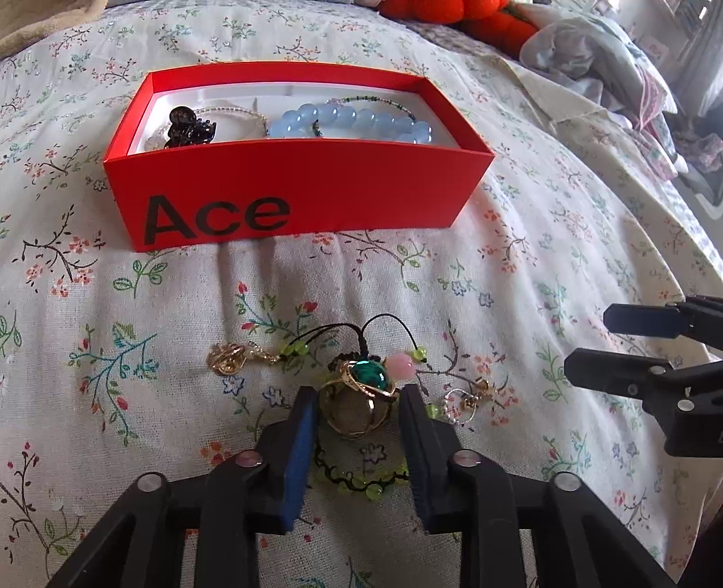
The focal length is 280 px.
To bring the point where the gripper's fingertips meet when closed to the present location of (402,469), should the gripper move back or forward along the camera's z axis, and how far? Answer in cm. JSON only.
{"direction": "back", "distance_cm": 2.0}

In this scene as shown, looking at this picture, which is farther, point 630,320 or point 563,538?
point 630,320

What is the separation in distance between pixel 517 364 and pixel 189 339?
0.16 m

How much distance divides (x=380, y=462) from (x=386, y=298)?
73mm

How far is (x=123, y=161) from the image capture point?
94mm

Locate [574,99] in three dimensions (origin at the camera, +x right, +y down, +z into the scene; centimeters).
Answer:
(35.8, -34.6, 39.7)

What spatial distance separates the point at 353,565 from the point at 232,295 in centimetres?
12.4

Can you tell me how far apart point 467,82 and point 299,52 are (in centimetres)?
25.3

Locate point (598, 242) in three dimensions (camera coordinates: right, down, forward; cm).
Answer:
(22.8, -6.1, 26.0)

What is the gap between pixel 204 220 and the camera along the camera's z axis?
13.8 centimetres

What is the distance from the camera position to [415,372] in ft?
0.45

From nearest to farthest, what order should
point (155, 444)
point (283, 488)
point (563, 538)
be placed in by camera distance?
point (563, 538) → point (283, 488) → point (155, 444)

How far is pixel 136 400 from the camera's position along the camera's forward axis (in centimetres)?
10.5

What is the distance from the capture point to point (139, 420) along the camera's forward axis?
10.1cm

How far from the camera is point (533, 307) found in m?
0.18

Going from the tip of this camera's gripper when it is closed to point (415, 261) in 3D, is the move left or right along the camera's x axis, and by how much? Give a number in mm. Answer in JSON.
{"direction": "right", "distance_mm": 28}

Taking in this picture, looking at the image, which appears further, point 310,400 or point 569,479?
point 310,400

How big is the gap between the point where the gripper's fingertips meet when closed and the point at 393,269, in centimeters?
6.4

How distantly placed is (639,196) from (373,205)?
0.41 metres

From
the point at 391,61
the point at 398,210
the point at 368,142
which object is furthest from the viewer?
the point at 391,61

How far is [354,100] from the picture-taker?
17.6cm

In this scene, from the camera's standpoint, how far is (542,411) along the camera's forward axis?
142 mm

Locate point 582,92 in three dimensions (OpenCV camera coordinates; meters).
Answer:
(0.452, -0.436, 0.466)

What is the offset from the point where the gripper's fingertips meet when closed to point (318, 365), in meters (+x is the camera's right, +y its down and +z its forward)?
(-0.018, -0.010, 0.003)

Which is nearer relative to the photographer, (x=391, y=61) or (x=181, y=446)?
(x=181, y=446)

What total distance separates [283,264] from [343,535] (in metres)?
0.12

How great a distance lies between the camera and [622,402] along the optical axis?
16.3 cm
